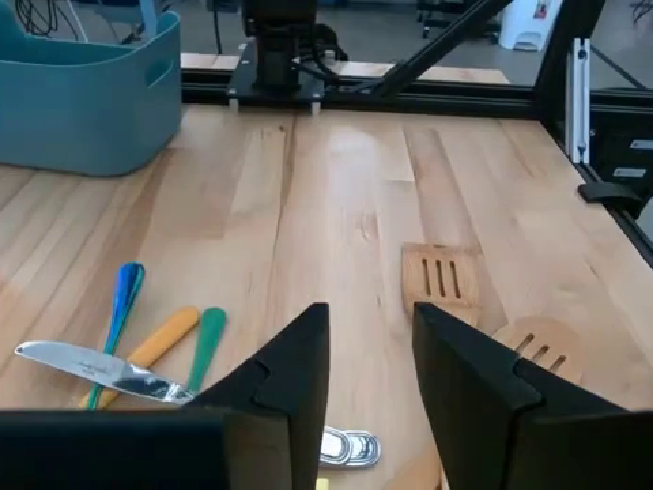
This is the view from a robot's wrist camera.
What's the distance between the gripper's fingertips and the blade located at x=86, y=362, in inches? 9.2 in
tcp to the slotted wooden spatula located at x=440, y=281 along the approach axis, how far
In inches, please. 9.2 in
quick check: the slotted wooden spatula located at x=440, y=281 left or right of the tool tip right
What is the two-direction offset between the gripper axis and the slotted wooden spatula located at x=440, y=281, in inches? 3.0 in to the right, 3.6 in down
